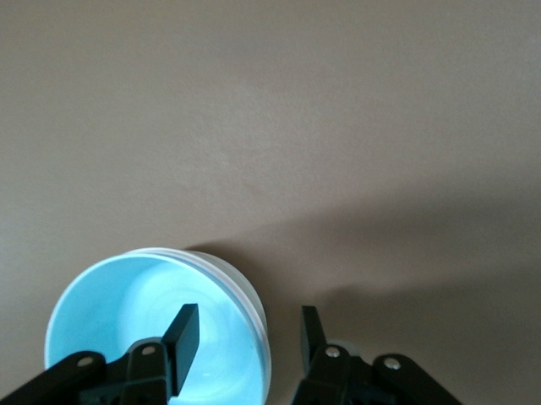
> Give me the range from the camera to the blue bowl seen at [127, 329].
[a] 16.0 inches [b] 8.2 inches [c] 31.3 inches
b
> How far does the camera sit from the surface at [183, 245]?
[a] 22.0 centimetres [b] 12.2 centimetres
a
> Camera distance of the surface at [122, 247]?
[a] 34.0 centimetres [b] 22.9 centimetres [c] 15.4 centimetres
b
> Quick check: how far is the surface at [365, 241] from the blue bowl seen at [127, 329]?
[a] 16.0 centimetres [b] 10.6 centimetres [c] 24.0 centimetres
a
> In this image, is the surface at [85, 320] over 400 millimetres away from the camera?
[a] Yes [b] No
b
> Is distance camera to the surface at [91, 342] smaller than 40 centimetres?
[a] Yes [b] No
a
